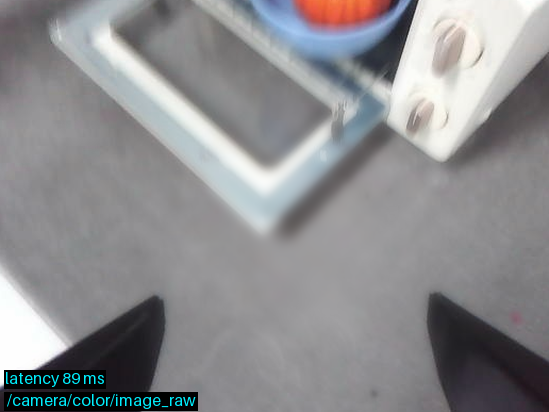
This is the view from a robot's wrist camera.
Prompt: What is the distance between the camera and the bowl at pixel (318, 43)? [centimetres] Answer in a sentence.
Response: The bowl at pixel (318, 43) has a depth from the camera of 36.0 centimetres.

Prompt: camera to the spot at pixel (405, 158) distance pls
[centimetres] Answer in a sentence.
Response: The camera is separated from the spot at pixel (405, 158) by 44.6 centimetres.

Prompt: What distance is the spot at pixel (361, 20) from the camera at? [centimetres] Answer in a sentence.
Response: The range from the camera to the spot at pixel (361, 20) is 36.4 centimetres.

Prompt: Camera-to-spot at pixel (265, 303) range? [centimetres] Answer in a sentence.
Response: The z-distance from the camera to the spot at pixel (265, 303) is 39.5 centimetres.

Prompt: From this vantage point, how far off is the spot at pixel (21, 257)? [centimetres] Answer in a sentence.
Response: From the look of it, the spot at pixel (21, 257) is 41.8 centimetres from the camera.

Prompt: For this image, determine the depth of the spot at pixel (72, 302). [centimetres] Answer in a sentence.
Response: The distance between the lens and the spot at pixel (72, 302) is 40.0 centimetres.

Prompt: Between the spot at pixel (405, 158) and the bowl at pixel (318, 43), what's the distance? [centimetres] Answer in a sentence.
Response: distance from the spot at pixel (405, 158) to the bowl at pixel (318, 43) is roughly 14.7 centimetres

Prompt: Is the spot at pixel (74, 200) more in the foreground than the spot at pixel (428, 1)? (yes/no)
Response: No

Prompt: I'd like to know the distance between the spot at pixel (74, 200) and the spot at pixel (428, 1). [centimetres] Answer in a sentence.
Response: The distance separating the spot at pixel (74, 200) and the spot at pixel (428, 1) is roughly 33.3 centimetres.

